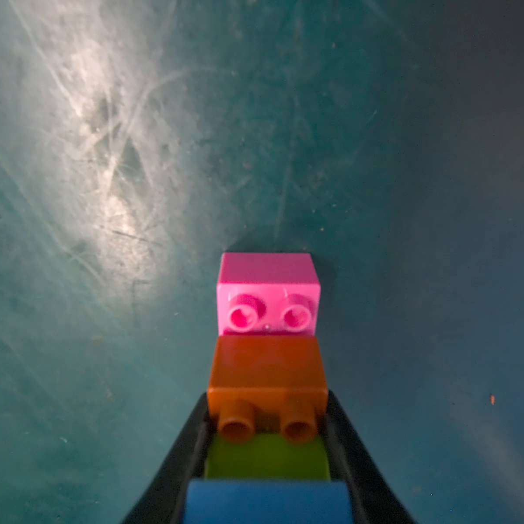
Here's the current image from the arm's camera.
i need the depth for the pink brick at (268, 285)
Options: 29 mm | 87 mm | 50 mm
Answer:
87 mm
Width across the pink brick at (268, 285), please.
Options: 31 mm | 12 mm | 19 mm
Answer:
31 mm
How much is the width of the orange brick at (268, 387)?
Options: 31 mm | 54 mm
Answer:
31 mm
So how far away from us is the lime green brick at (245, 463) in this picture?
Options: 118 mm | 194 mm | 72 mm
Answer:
72 mm
